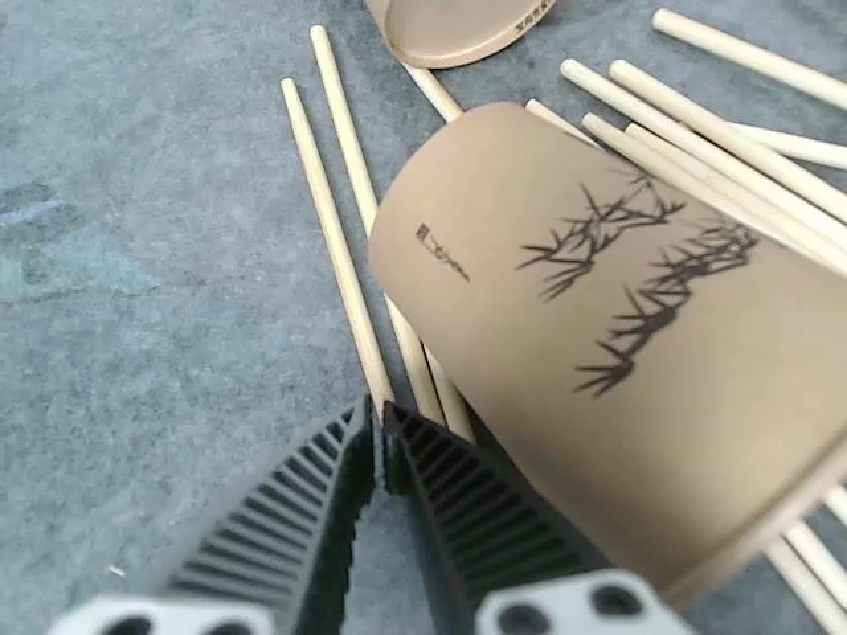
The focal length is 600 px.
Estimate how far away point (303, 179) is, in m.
0.18
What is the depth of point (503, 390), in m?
0.11
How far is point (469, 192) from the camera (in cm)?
11.6
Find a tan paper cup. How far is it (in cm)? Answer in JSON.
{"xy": [649, 351], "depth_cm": 9.0}
